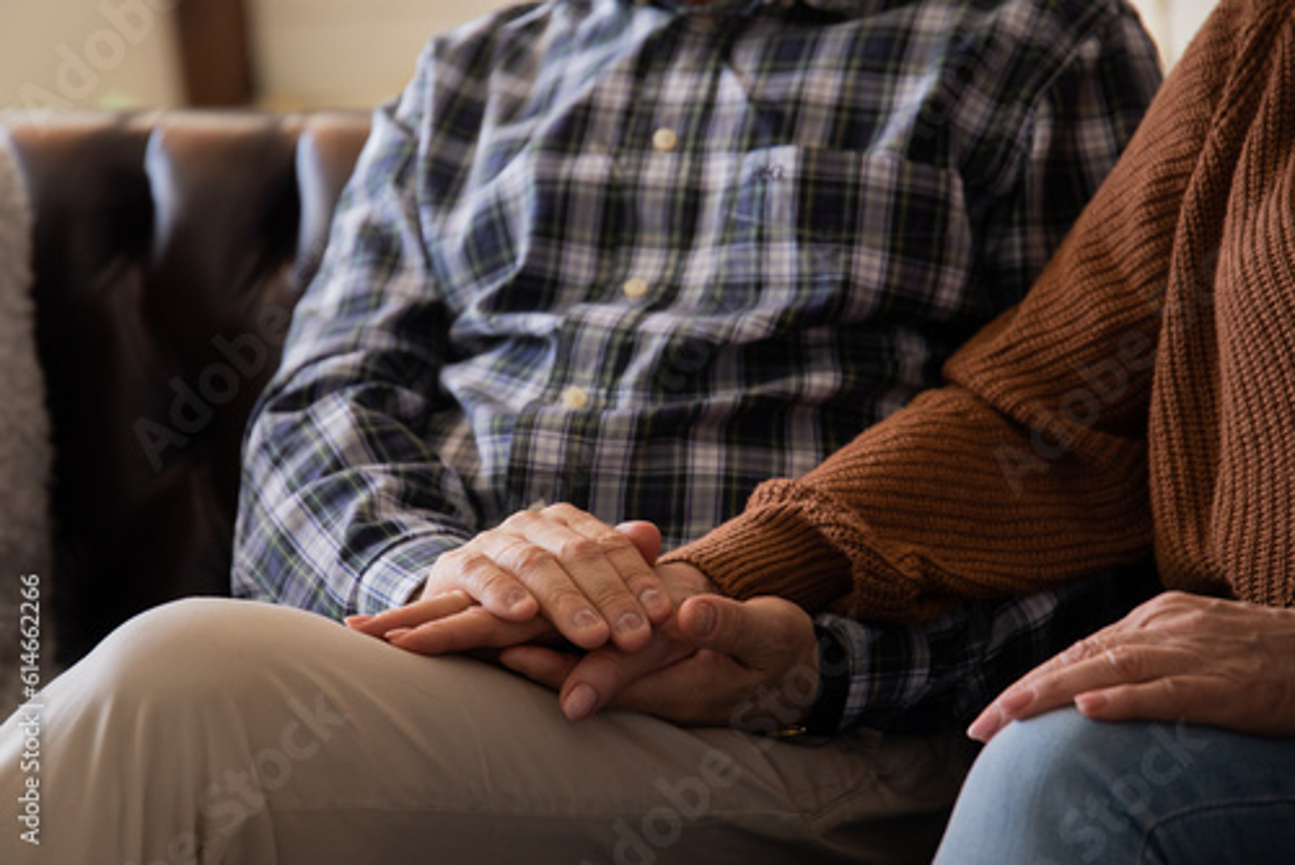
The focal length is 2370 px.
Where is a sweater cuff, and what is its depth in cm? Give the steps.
Pixel: (770, 555)
Opposite edges: (666, 555), (848, 568)
Size in the image = √((848 - 666)² + (568 - 555)²) = 182 px
Actual size ≈ 8.4 cm
Distance = focal length × actual size / size in the image = 2370 × 8.4 / 182 = 109.4 cm
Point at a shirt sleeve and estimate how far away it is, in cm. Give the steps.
Pixel: (358, 405)
Opposite edges: (327, 612), (431, 47)
Size in the image = √((431 - 327)² + (612 - 47)²) = 574 px
Actual size ≈ 30.9 cm
Distance = focal length × actual size / size in the image = 2370 × 30.9 / 574 = 127.6 cm
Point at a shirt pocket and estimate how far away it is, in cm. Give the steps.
Pixel: (850, 234)
Opposite edges: (729, 208), (969, 257)
Size in the image = √((969 - 729)² + (257 - 208)²) = 245 px
Actual size ≈ 12.8 cm
Distance = focal length × actual size / size in the image = 2370 × 12.8 / 245 = 123.8 cm
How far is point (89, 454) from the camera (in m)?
1.403
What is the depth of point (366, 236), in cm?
133.8
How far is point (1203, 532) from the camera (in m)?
1.076
